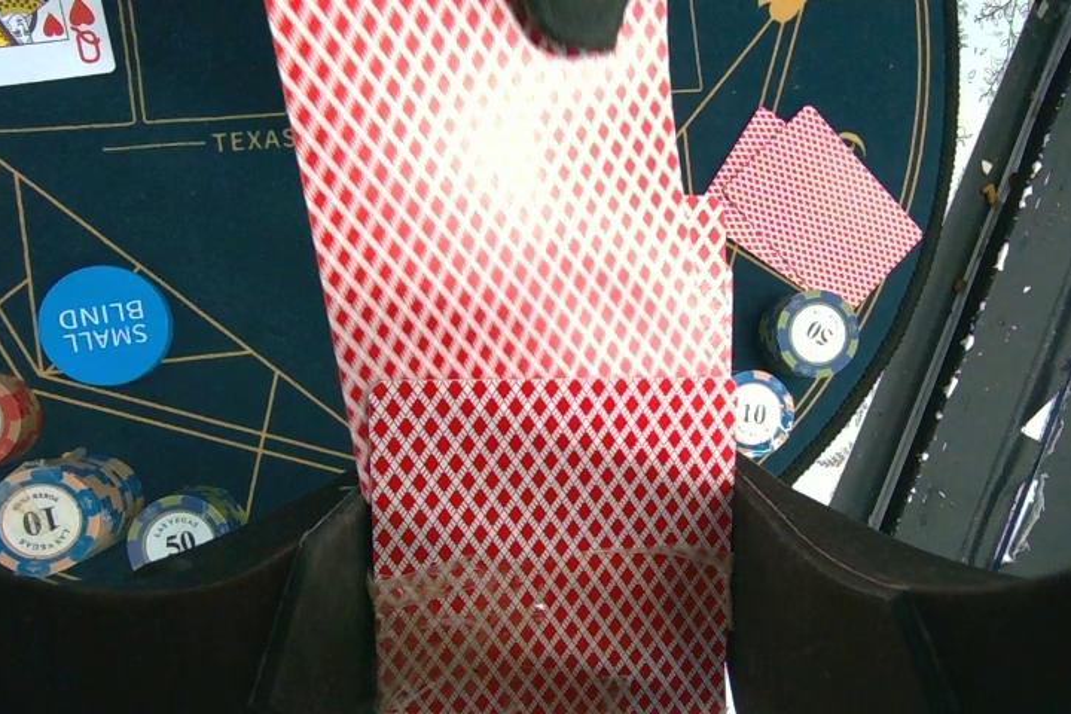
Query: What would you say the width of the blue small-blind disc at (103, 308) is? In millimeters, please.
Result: 52
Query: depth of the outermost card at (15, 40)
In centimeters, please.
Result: 26.3
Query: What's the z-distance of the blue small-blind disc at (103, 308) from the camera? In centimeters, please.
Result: 26.4
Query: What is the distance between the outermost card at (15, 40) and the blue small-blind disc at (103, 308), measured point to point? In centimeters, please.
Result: 11.6
